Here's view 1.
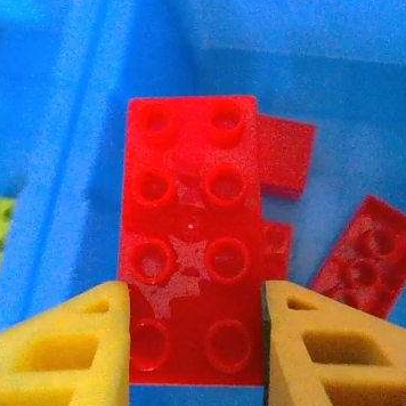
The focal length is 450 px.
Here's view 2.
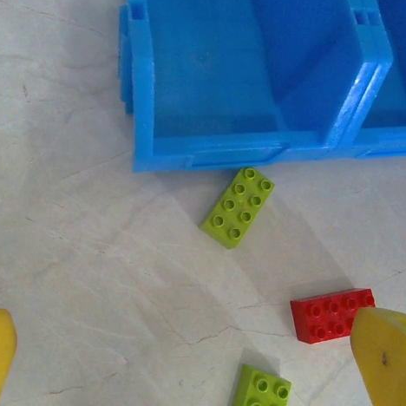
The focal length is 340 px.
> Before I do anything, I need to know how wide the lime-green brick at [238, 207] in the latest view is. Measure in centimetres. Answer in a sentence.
A grasp on the lime-green brick at [238, 207] in the latest view requires a jaw opening of about 3.1 cm.
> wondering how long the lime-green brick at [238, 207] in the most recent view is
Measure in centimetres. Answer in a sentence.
The length of the lime-green brick at [238, 207] in the most recent view is about 6.5 cm.
